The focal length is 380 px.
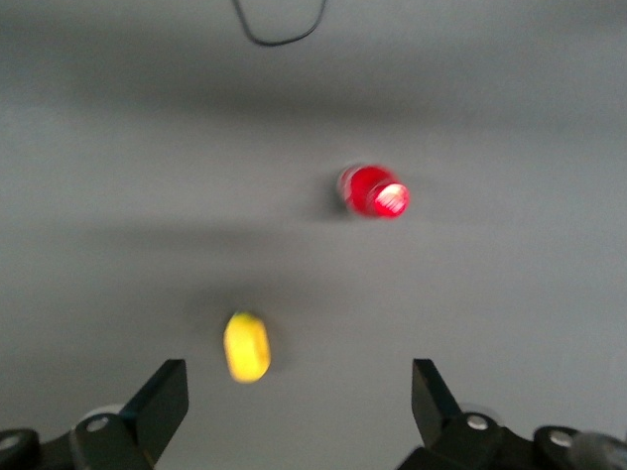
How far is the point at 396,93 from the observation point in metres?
0.45

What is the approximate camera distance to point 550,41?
0.44 meters

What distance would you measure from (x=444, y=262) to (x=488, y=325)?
11.3cm

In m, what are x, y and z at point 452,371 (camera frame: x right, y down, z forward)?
(0.193, 0.189, 0.523)

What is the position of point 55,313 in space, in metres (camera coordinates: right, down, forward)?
(-0.324, 0.099, 0.479)

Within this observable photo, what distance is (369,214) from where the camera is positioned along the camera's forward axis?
12.82 inches

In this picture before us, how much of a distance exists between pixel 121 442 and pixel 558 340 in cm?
58.9

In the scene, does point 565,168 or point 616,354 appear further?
point 616,354

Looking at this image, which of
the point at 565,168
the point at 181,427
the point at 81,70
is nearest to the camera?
the point at 81,70

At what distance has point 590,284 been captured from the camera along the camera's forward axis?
20.00 inches

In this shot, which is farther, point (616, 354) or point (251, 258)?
point (616, 354)

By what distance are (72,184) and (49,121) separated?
74mm

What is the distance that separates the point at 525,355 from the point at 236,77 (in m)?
0.53

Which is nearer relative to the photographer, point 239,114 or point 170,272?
point 239,114

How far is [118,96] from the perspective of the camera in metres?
0.43

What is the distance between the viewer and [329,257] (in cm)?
48.2

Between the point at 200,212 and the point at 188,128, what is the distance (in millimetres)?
99

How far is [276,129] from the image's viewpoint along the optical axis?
44.9cm

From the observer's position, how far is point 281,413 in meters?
0.52

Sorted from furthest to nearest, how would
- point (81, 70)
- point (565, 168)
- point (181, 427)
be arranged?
point (181, 427) > point (565, 168) > point (81, 70)

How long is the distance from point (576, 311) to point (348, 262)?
1.072 ft

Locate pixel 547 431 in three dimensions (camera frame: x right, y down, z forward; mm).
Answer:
(56, 47, 90)

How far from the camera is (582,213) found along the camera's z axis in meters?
0.49
